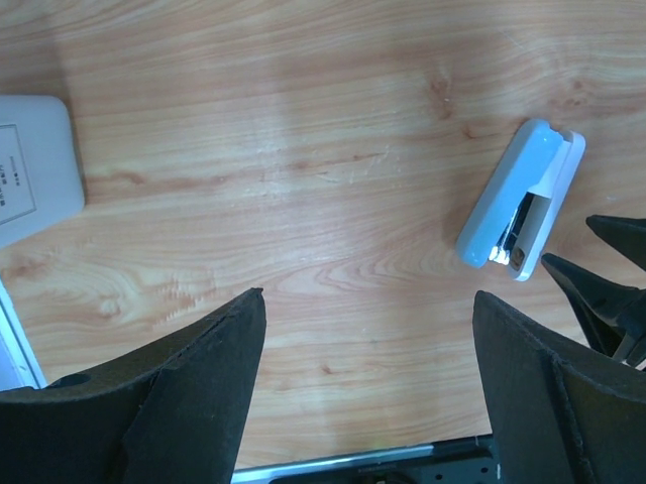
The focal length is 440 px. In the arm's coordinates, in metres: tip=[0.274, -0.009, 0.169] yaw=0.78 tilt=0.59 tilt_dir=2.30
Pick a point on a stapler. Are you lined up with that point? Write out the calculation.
Stapler: at (505, 232)
Where the gripper would land: (360, 202)
Error right in the image ≈ 0.098 m
Error up in the image ≈ -0.015 m
Image right, in the arm's axes = (cos(yaw), sin(yaw)) = (cos(0.78), sin(0.78)) = (0.711, 0.703)
Image up, in the arm's axes = (-sin(yaw), cos(yaw)) = (-0.703, 0.711)
Move = error right · image right + error up · image up = 0.098 · (0.711, 0.703) + (-0.015) · (-0.703, 0.711) = (0.080, 0.058) m
Target = tip + move = (0.274, -0.009) + (0.080, 0.058) = (0.354, 0.049) m
Distance to move = √(0.080² + 0.058²) = 0.099 m
Lined up (within 0.02 m)? 0.099 ≥ 0.02, so no
